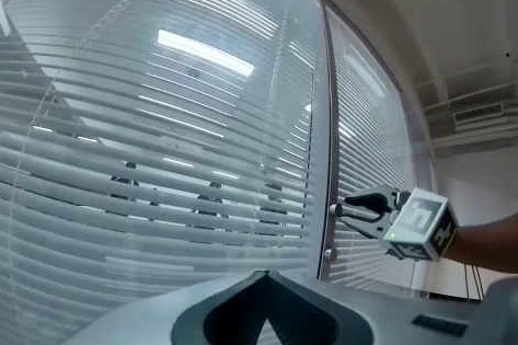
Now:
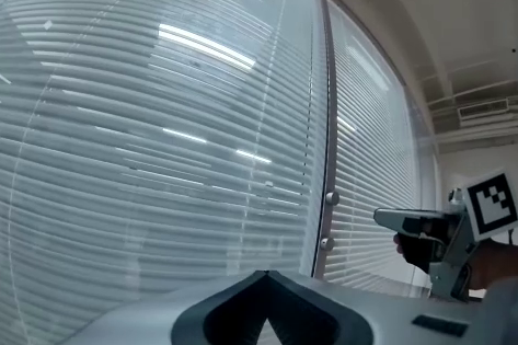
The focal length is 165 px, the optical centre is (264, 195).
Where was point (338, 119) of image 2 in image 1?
[339, 125]
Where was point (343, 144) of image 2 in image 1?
[344, 147]
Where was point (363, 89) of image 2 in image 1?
[360, 96]
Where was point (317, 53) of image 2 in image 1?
[315, 61]
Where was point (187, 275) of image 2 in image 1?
[193, 287]
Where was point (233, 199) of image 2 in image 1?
[238, 210]
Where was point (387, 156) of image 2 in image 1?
[385, 161]
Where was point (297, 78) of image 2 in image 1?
[297, 87]
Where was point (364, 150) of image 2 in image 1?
[363, 156]
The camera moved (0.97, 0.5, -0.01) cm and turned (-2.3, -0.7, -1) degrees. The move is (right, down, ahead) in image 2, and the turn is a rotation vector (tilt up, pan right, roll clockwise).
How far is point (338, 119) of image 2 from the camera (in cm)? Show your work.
In image 1: (339, 125)
Lens distortion: too large to triangulate
Estimated depth ≈ 39.5 cm
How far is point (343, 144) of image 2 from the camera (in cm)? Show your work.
In image 1: (344, 147)
Lens distortion: too large to triangulate
Estimated depth ≈ 39.6 cm
